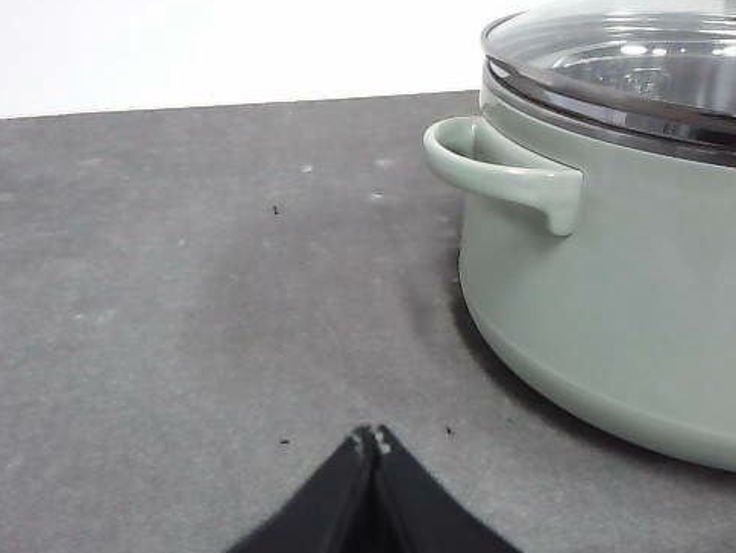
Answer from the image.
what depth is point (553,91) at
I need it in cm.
around 24.4cm
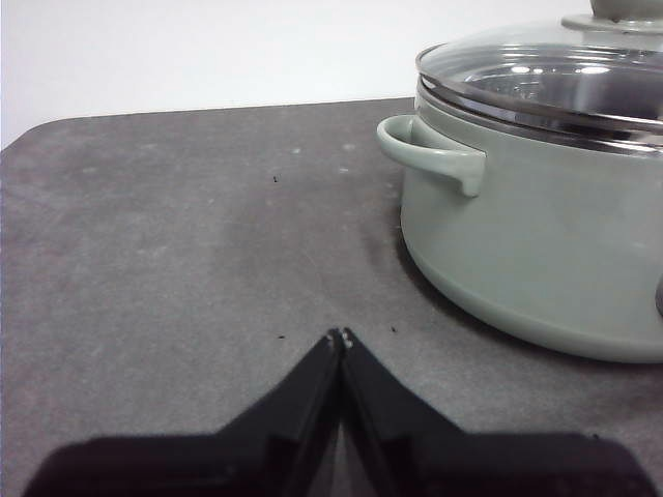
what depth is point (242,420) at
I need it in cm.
around 8.4cm
